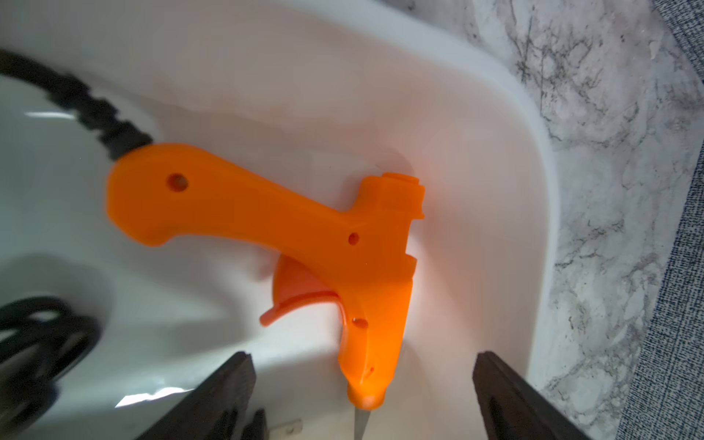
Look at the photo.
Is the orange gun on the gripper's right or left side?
left
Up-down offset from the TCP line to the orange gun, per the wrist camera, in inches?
up 2.6
